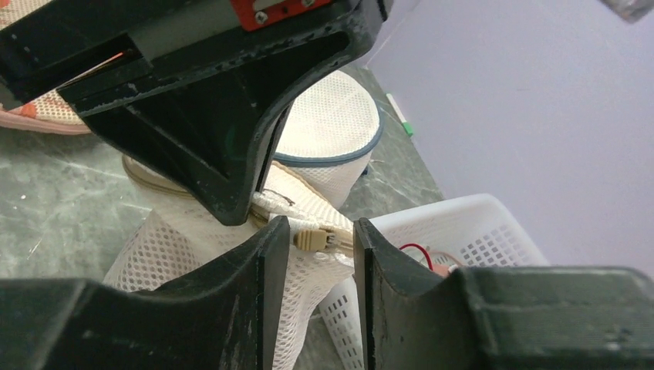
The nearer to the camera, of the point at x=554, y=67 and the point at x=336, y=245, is the point at x=336, y=245.
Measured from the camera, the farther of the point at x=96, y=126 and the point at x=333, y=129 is the point at x=333, y=129.
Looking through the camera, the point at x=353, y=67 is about 75 cm away.
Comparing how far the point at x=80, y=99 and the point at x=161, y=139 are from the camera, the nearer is the point at x=80, y=99.
